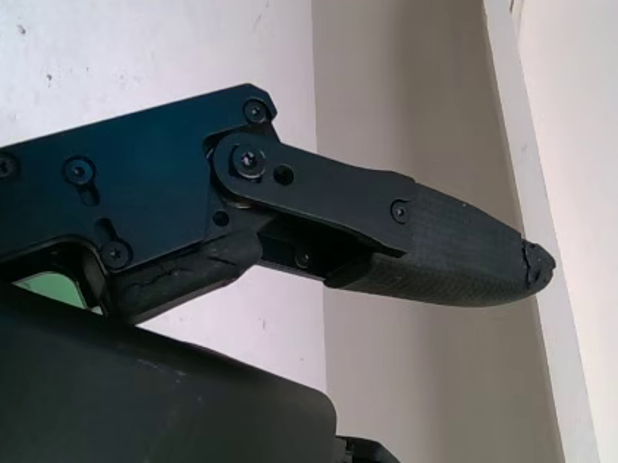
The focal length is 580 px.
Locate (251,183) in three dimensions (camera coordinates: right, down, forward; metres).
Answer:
(-0.009, -0.007, 0.086)

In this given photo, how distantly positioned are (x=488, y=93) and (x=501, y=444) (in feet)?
1.460

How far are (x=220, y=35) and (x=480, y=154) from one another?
0.381 m

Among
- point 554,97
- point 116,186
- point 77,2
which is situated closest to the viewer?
point 116,186

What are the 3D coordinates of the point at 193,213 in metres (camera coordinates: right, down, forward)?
(-0.017, -0.003, 0.083)

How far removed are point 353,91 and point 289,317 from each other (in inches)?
15.67

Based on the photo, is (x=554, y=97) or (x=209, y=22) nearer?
(x=209, y=22)

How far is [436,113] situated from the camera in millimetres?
799

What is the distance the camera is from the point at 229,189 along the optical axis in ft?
0.276

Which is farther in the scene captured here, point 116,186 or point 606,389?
point 606,389

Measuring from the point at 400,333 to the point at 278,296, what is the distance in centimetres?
16.7

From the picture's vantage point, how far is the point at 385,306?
2.231 feet

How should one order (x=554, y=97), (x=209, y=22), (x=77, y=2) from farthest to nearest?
(x=554, y=97) > (x=209, y=22) > (x=77, y=2)

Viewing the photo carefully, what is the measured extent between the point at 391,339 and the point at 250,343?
221 mm

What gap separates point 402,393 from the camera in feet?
2.118

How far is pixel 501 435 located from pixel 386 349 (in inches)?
5.93

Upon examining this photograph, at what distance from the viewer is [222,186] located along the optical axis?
0.277 feet

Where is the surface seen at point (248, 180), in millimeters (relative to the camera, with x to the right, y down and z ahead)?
(-9, -7, 86)

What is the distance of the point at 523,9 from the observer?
81.1 centimetres

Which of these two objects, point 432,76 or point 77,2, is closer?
point 77,2

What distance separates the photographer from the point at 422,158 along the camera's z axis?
2.582 ft

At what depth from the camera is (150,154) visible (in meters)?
0.083

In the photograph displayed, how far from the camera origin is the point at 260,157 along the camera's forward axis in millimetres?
88
